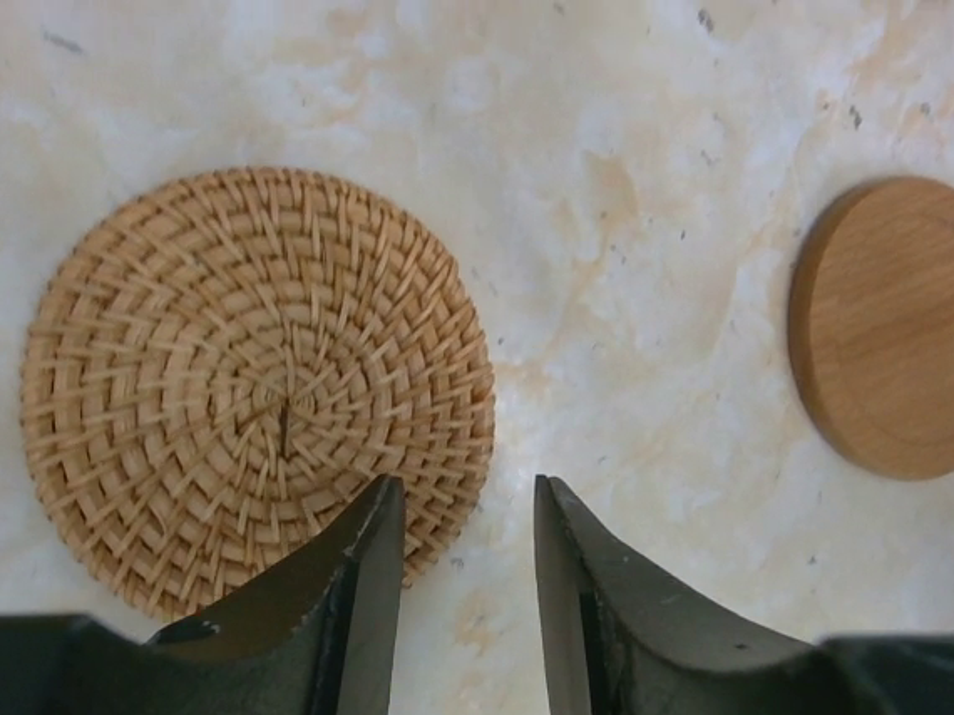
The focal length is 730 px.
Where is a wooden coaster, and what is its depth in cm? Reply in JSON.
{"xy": [906, 297], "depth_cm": 21.2}
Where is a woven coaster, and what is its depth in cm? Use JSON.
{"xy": [255, 369], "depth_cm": 15.2}
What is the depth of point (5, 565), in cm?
14.0
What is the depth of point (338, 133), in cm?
16.1
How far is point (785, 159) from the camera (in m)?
0.20
